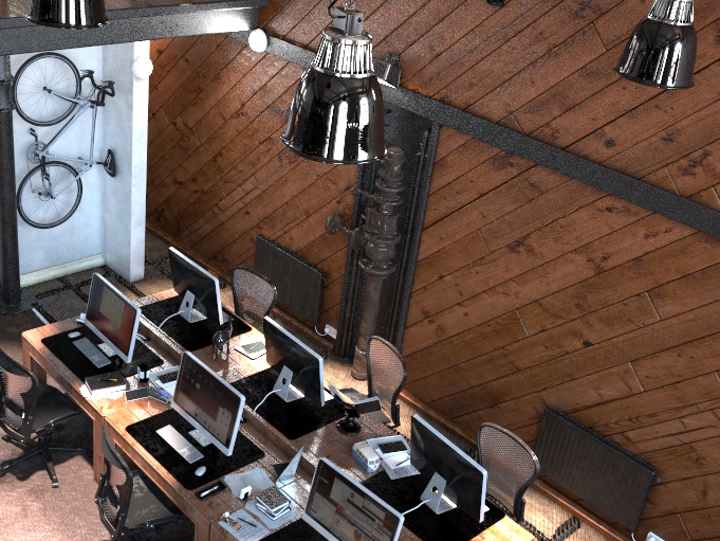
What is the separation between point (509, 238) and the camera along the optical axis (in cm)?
765

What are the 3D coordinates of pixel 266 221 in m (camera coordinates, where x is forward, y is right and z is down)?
(9.82, -0.98, -0.51)

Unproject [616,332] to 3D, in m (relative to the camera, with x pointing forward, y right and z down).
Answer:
(7.16, 1.95, 0.47)

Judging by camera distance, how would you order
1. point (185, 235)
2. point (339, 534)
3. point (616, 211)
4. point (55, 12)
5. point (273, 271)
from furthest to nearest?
point (185, 235) > point (273, 271) > point (616, 211) > point (339, 534) > point (55, 12)

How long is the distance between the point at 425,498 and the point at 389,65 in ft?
11.6

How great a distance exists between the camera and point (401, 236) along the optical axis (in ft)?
27.9

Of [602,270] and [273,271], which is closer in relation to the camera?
[602,270]

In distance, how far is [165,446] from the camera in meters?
6.76

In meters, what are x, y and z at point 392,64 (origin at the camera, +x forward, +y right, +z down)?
(8.02, 0.28, -1.76)

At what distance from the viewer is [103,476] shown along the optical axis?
657 centimetres

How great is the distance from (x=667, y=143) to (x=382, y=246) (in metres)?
2.82

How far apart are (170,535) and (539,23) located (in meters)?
4.69

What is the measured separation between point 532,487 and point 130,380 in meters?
3.50

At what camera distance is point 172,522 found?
7.09m

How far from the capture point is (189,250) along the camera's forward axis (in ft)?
35.8

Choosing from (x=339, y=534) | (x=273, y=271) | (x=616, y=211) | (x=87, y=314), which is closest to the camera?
(x=339, y=534)

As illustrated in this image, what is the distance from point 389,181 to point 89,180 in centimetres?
363

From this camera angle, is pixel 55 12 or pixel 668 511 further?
pixel 668 511

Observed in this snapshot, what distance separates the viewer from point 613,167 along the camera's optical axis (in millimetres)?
6825

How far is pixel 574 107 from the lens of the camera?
693 cm

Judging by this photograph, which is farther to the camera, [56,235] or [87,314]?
[56,235]

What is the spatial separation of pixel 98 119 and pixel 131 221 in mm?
1121

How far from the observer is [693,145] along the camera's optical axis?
637cm
